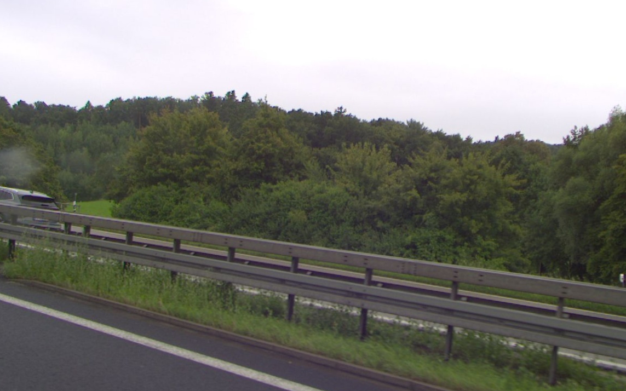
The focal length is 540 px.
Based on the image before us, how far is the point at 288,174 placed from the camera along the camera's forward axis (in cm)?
3348

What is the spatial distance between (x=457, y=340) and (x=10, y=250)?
35.1 ft

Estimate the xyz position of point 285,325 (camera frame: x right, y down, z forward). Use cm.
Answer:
(-39, 181, 775)

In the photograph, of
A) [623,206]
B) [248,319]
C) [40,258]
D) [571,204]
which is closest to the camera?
[248,319]

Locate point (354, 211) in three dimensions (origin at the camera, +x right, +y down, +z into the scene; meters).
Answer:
(2.17, 0.81, 28.22)

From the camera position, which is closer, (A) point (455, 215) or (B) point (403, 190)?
(A) point (455, 215)

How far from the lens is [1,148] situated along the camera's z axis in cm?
5386

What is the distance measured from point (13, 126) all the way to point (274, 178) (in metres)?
39.0

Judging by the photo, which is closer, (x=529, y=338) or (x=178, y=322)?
(x=529, y=338)

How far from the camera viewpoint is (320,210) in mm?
28676

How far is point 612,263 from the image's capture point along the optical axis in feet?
116

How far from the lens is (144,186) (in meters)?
39.4

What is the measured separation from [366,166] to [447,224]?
21.4 ft

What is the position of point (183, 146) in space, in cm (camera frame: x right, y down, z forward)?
(-908, -324, 3896)

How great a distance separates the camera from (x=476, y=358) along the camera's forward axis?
700 centimetres

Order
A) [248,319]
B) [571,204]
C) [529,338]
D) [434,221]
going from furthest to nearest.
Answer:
[571,204] > [434,221] > [248,319] > [529,338]

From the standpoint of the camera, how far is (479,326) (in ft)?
21.1

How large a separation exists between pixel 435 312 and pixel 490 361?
89 cm

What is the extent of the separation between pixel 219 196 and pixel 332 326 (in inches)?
1060

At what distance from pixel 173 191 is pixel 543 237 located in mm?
32131

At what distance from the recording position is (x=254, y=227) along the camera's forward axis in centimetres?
3043

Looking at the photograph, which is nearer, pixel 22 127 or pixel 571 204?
pixel 571 204

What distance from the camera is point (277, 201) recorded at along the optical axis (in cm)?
3045
